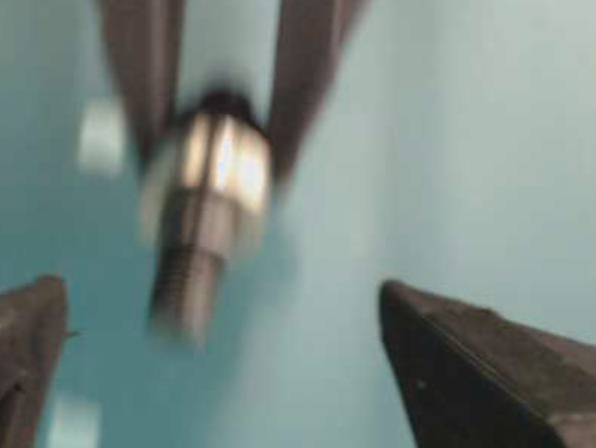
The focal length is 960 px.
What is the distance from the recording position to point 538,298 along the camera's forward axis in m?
0.270

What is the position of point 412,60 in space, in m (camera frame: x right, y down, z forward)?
(0.035, -0.050, 0.295)

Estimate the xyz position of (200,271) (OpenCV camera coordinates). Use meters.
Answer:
(-0.014, 0.007, 0.138)

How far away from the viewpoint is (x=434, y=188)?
0.910 ft

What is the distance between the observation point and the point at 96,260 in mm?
245

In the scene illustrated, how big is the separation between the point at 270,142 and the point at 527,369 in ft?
0.248

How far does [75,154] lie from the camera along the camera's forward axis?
25.6cm

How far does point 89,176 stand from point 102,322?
0.041m

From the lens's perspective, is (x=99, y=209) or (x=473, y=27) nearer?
(x=99, y=209)

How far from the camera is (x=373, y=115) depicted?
283 mm

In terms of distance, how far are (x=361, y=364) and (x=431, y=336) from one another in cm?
12.9

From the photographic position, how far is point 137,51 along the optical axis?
154 millimetres

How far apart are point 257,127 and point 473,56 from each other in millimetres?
158

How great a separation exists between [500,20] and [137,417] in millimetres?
172

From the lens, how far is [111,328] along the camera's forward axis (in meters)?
0.238

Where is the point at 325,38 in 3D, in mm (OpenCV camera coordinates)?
(4, -30, 155)

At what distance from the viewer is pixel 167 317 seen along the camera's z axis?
13.4 cm

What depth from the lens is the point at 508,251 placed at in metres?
0.274

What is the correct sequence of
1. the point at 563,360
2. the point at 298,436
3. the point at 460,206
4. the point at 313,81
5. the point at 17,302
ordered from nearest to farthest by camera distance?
the point at 563,360 → the point at 17,302 → the point at 313,81 → the point at 298,436 → the point at 460,206

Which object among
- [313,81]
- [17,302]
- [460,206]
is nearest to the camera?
[17,302]

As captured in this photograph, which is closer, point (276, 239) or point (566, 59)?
point (276, 239)

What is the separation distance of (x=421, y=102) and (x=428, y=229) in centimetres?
4.1

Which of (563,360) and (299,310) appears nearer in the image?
(563,360)
